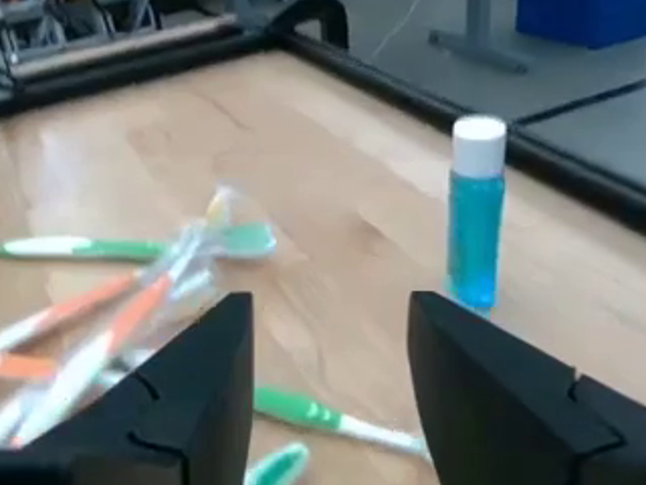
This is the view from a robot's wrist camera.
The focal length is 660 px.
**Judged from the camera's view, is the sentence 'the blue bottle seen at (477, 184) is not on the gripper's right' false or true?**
false

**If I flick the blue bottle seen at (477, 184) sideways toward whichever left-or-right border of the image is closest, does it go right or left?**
right

